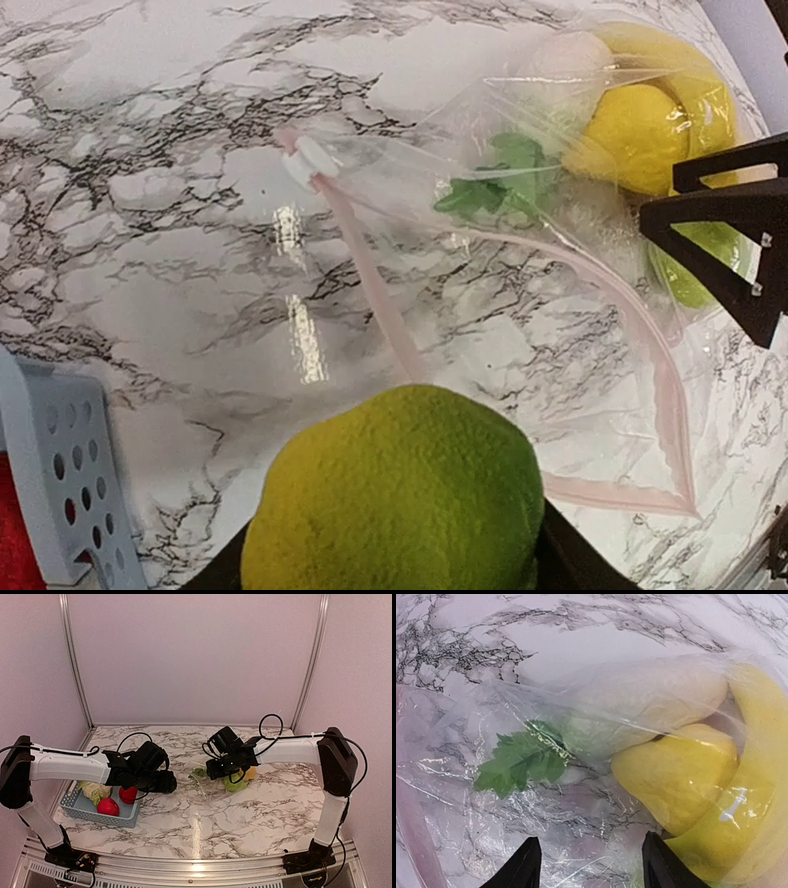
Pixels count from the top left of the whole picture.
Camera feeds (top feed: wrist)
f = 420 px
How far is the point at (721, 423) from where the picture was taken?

25.3 centimeters

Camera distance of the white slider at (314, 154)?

19.3 centimeters

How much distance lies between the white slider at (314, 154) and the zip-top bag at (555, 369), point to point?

16.7 centimeters

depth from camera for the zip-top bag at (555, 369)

21.1 centimeters

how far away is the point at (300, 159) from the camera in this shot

19.0 centimeters

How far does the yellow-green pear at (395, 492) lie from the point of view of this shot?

5.8 centimeters

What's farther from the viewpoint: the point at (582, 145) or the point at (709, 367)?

the point at (709, 367)

